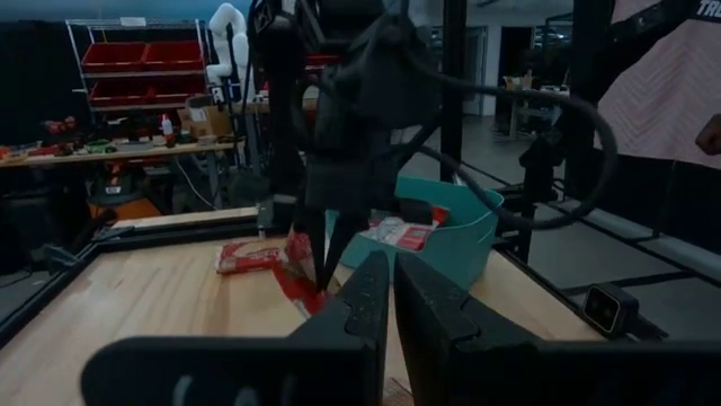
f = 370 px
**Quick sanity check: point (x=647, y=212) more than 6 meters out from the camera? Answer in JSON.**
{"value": false}

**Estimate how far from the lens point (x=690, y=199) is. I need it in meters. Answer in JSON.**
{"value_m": 2.15}

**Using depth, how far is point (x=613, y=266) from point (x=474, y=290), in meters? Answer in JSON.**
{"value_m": 2.13}

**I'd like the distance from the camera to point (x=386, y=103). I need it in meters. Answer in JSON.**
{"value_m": 0.26}

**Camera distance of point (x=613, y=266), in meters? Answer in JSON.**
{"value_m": 2.16}

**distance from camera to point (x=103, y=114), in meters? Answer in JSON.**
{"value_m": 3.30}

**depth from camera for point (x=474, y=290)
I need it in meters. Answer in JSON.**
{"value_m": 0.53}

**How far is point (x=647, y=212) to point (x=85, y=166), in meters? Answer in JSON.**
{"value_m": 3.97}

